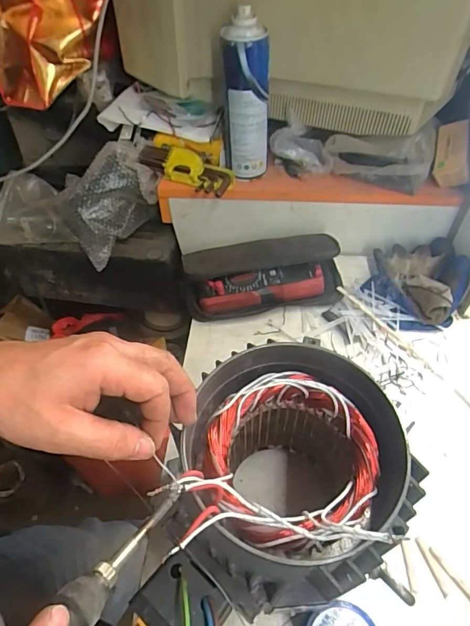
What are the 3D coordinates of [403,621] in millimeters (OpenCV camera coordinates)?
(161, 295, 400)

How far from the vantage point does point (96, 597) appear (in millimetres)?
202

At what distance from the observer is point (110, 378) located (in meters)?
0.252

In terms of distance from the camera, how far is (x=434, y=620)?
1.309 ft

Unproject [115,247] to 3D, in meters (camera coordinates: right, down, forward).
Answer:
(-0.215, -0.117, 0.753)

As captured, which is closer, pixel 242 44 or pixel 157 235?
pixel 242 44

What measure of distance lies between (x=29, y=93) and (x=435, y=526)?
35.21 inches

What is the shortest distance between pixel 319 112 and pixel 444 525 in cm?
54.5

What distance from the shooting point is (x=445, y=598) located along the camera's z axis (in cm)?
41.0

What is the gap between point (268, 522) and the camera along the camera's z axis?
0.940 ft

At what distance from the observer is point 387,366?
560 mm

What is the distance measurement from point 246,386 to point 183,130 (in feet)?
1.548

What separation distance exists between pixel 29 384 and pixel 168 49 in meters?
0.710

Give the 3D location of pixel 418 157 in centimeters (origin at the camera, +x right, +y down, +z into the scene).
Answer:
(25.6, -21.7, 58.5)

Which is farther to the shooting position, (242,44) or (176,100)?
(176,100)

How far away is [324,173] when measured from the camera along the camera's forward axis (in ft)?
2.139

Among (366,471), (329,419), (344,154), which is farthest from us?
(344,154)

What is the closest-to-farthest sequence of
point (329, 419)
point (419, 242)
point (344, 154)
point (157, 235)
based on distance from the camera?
point (329, 419)
point (344, 154)
point (419, 242)
point (157, 235)

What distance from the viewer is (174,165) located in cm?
66.1

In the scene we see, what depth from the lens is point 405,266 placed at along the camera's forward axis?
24.74 inches

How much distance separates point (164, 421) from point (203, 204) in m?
0.460

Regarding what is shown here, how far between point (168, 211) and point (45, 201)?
0.257 metres
